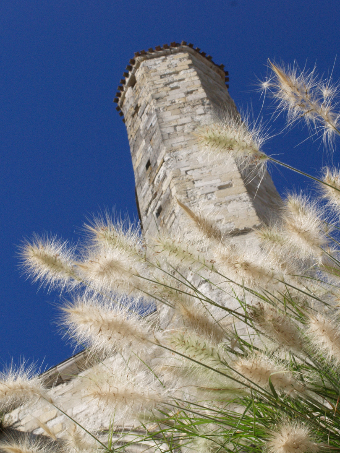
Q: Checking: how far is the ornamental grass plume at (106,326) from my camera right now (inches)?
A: 26.5 inches
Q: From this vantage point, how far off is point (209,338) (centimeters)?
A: 66.0 centimeters
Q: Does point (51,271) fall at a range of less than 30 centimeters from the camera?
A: no
